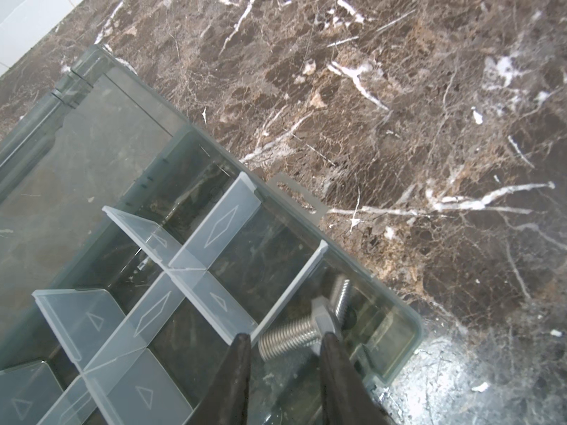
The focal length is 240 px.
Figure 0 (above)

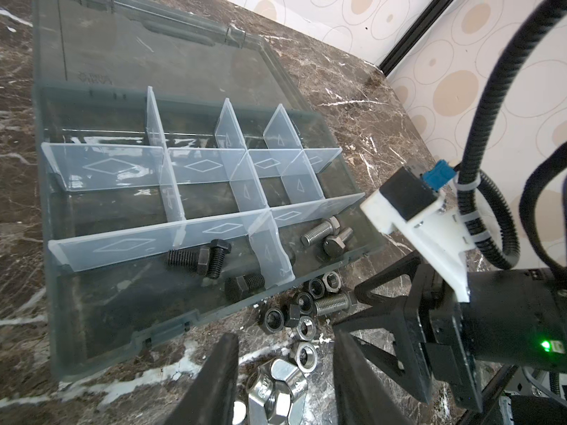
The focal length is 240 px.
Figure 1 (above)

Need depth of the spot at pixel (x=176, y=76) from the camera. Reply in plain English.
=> Along the camera's viewing axis, the spot at pixel (x=176, y=76) is 30.9cm out.
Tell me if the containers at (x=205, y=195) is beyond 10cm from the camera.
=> yes
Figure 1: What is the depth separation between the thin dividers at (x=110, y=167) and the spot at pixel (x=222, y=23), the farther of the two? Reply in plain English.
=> Behind the thin dividers at (x=110, y=167), at a greater camera distance, sits the spot at pixel (x=222, y=23), by 22.6cm.
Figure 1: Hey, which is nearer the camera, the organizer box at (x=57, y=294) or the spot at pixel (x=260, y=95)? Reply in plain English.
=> Of the organizer box at (x=57, y=294) and the spot at pixel (x=260, y=95), nearest the camera position is the organizer box at (x=57, y=294).
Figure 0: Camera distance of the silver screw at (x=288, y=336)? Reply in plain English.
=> The depth at the silver screw at (x=288, y=336) is 15.9cm.
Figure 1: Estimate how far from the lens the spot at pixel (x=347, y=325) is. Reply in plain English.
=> The depth at the spot at pixel (x=347, y=325) is 20.4cm.
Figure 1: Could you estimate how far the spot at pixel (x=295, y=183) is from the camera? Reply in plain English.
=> The range from the camera to the spot at pixel (x=295, y=183) is 29.3cm.
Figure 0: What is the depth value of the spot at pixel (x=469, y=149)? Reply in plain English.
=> The spot at pixel (x=469, y=149) is at a depth of 18.3cm.
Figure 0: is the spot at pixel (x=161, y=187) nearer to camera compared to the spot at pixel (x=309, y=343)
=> no
